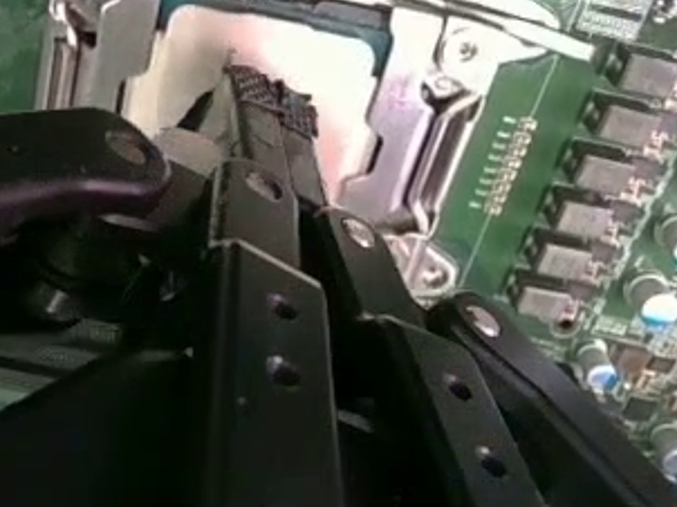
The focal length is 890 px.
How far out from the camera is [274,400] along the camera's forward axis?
0.260ft

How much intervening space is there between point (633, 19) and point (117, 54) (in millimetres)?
95

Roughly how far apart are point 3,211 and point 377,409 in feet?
0.148

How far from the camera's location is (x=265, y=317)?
0.293 ft

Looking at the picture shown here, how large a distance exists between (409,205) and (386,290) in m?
0.070

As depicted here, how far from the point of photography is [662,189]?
0.624ft

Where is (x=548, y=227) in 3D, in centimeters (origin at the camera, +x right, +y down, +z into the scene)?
(4.2, -0.6, 19.2)

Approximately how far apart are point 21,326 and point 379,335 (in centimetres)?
4.1

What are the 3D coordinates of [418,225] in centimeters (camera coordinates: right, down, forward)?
(1.6, -0.6, 18.7)

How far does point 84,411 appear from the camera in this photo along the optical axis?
0.076 m

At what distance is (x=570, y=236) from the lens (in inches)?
7.52

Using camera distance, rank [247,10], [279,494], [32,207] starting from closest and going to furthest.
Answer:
[279,494], [32,207], [247,10]

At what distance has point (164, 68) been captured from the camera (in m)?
0.161

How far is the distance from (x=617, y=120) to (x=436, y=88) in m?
0.034

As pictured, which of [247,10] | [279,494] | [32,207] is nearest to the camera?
[279,494]

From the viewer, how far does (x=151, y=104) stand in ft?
0.539

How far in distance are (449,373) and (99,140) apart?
0.160 ft

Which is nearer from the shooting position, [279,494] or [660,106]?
[279,494]

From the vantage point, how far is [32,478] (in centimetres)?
6.7

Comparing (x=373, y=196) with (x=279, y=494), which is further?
(x=373, y=196)

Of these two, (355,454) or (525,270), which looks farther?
(525,270)

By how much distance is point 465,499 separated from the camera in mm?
82

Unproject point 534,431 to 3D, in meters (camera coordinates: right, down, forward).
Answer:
(0.022, 0.021, 0.111)
